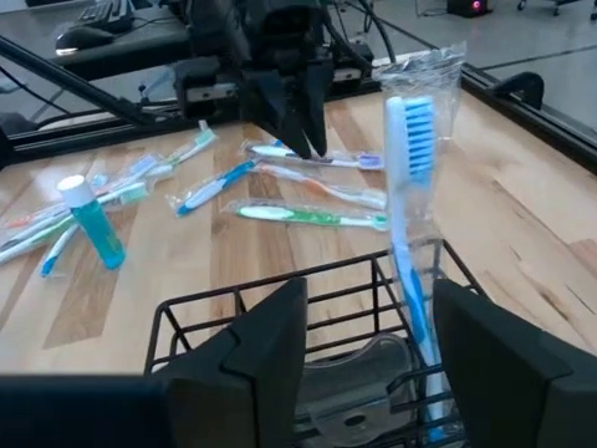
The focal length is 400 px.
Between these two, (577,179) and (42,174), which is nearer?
(577,179)

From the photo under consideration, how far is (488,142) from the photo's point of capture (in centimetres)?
48.7

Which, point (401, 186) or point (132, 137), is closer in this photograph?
point (401, 186)

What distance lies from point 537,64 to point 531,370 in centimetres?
373.3

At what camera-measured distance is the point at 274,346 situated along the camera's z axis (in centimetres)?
7.1

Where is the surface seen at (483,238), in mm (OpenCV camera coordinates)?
(168, 13, 353)

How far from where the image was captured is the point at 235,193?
483mm

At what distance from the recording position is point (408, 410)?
0.165m

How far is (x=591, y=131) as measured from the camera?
7.013 feet

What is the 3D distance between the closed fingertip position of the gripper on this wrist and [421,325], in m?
0.067

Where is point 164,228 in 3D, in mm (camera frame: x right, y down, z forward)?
(-143, 5, 449)

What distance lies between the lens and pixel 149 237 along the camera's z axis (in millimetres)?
440

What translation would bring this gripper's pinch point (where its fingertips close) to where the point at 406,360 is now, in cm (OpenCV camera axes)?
(2.7, 4.0, 6.4)

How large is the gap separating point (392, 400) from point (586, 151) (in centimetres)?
39.4

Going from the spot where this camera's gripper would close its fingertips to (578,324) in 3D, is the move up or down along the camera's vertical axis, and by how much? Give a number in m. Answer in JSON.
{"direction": "down", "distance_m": 0.052}

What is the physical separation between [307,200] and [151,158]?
0.676ft

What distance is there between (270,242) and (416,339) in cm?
24.5

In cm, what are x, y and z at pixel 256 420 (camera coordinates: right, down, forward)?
(-0.6, 3.0, 6.3)

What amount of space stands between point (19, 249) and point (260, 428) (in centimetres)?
47.4

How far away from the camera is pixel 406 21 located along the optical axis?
4.519 metres

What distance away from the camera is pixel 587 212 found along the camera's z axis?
1.168 feet

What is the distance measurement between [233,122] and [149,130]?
0.429ft

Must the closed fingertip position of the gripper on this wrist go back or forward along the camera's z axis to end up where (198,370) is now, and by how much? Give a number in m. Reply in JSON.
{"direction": "back", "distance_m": 0.046}

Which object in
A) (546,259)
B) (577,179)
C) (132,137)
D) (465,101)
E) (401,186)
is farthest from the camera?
(132,137)

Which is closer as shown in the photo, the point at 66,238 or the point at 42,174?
the point at 66,238

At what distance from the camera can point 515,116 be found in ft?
1.695

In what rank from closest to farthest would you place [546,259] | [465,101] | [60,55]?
1. [546,259]
2. [465,101]
3. [60,55]
